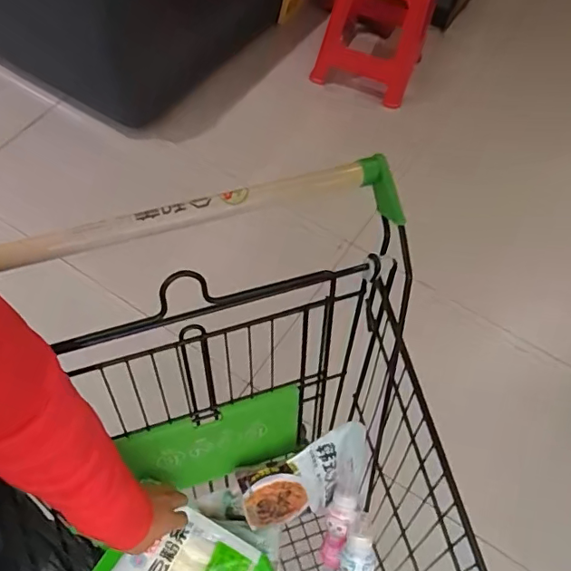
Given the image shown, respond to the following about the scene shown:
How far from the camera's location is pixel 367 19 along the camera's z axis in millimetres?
2169

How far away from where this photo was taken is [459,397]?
1.830 metres

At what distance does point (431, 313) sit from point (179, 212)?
55.31 inches

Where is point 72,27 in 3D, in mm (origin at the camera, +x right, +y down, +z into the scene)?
(-644, -769, 1558)

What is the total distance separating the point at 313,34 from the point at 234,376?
1895 mm

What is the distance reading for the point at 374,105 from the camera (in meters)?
2.027

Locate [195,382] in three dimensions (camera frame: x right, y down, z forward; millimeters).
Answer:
(-111, 119, 604)

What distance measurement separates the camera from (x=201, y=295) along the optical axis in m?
0.518

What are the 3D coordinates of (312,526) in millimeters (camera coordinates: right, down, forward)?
(45, 420, 861)

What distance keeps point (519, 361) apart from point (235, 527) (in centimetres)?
122.7

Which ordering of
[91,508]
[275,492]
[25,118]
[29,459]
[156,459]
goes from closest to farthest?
1. [29,459]
2. [91,508]
3. [156,459]
4. [275,492]
5. [25,118]

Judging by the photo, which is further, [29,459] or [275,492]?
[275,492]

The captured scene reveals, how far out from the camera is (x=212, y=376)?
0.607 meters

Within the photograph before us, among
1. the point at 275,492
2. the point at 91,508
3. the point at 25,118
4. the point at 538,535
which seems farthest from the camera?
the point at 25,118

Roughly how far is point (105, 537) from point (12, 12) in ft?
5.735

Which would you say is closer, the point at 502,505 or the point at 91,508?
the point at 91,508

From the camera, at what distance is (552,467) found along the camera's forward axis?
1.693 m

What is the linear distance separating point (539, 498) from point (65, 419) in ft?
5.777

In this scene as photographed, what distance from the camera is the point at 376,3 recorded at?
218.4 centimetres

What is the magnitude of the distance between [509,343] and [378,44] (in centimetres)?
125.1

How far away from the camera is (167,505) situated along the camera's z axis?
0.623 metres

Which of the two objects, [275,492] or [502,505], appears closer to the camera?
[275,492]

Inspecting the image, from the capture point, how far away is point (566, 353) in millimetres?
1646
